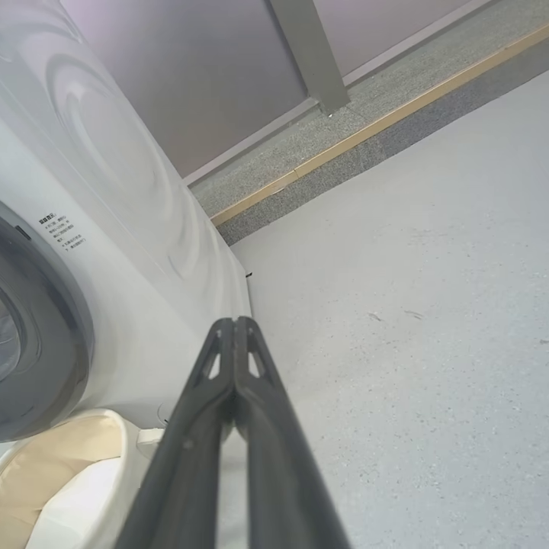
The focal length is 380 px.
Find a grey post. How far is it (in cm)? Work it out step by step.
Pixel: (309, 54)
Edge pixels: (293, 59), (329, 43)
Size in the image = sqrt((329 - 293)^2 + (59 - 43)^2) = 39 px
True size: about 11.1 cm
Distance from the camera = focal length * true size / size in the image = 380 * 11.1 / 39 = 108.2 cm
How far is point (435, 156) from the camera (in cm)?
94.9
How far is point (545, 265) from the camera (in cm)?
57.6
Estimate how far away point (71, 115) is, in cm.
49.1
